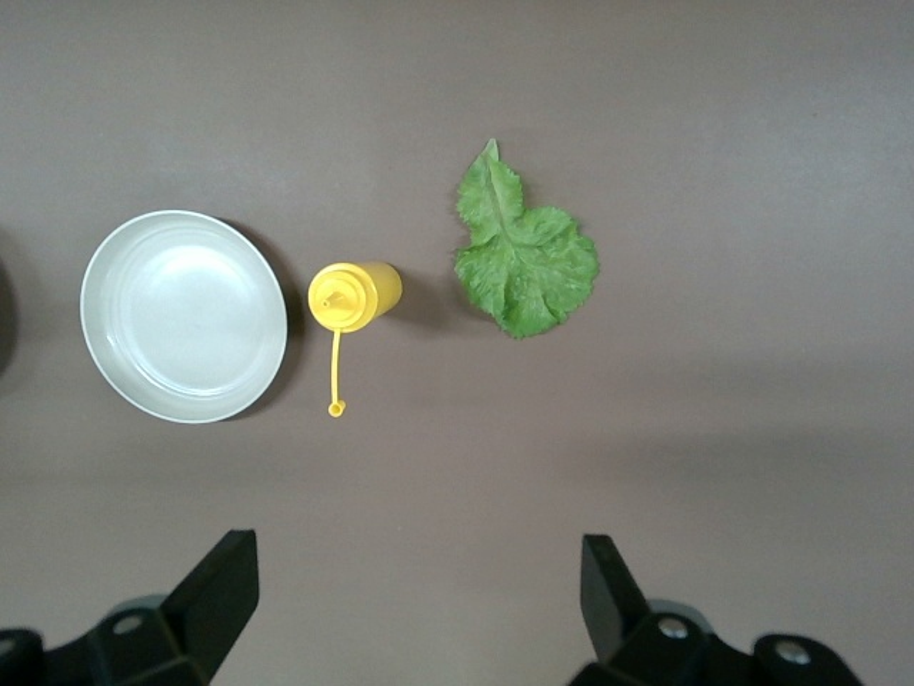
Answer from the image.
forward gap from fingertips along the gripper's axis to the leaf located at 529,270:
33.9 centimeters.
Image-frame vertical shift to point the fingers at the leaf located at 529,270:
Up.
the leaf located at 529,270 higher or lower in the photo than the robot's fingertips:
Higher.
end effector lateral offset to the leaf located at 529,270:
7.5 centimeters to the right.
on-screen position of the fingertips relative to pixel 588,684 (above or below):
Above.
